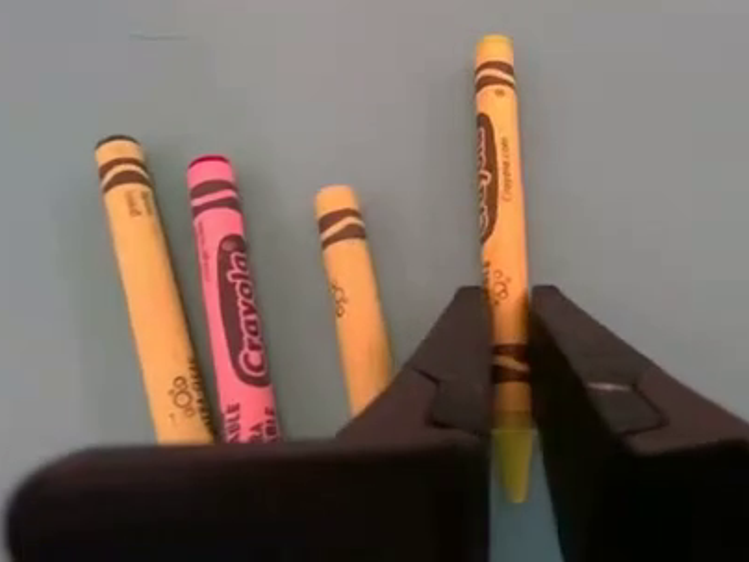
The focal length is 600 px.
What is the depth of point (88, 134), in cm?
11.4
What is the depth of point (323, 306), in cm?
10.1
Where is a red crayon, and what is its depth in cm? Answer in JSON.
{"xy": [228, 292], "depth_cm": 9.1}
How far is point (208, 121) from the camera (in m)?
0.116
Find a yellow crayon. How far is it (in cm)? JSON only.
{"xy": [171, 379], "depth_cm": 8.7}
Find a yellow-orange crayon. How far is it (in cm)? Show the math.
Position in the image: (501, 190)
Edges: (492, 35), (515, 500)
Size in pixels = sqrt((515 - 492)^2 + (500 - 35)^2) = 466 px
Physical size: about 8.2 cm
Distance = focal length * physical size / size in pixels = 600 * 8.2 / 466 = 10.6 cm
